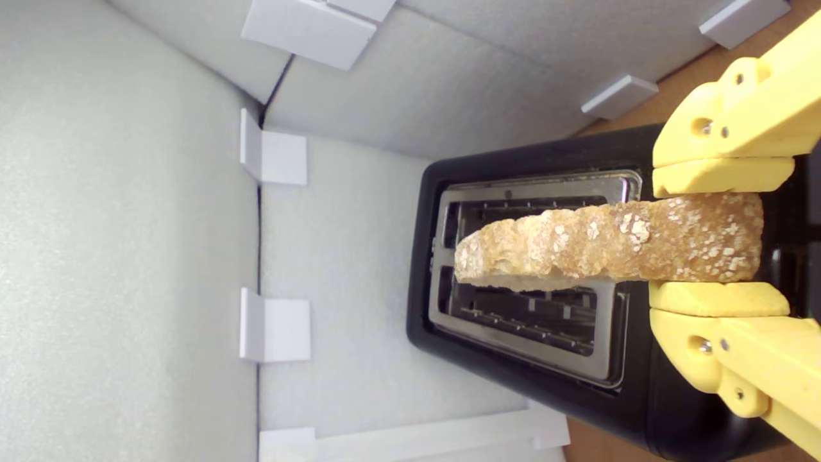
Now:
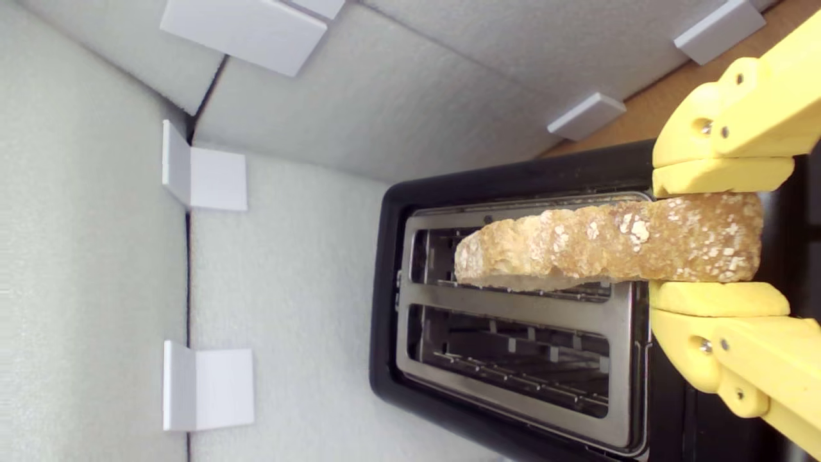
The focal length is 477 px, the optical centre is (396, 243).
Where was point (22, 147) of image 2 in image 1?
[135, 131]
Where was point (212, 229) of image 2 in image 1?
[279, 199]
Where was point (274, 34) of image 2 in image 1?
[331, 34]
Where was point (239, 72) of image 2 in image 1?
[303, 68]
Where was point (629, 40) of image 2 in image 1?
[654, 28]
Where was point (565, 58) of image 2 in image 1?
[593, 46]
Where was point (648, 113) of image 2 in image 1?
[678, 96]
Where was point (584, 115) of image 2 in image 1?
[615, 97]
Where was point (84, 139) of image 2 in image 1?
[180, 124]
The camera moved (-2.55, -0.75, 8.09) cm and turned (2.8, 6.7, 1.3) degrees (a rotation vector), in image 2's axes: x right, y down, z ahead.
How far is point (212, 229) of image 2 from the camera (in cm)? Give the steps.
Match in image 1: (279, 199)
Lens distortion: small
Without the rotation = (279, 199) rotated by (-2.8, -6.7, -1.3) degrees = (218, 225)
Shift in x = 218 - 212 = 6 px, too small to triangulate
Estimated depth ≈ 55.2 cm
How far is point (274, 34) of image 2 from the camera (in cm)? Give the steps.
Match in image 1: (331, 34)
Lens distortion: small
Without the rotation = (331, 34) rotated by (-2.8, -6.7, -1.3) degrees = (270, 59)
Shift in y = 59 - 34 = 25 px
Pixels from centre = 59 - 243 = -184 px
Depth = (focal length × move down - pixels from centre × move ahead) / shift = (477 × (-0.75) - (-184) × 8.09) / 25 = (-357.75 - (-1488.56)) / 25 = 1130.81 / 25 = 45.2 cm
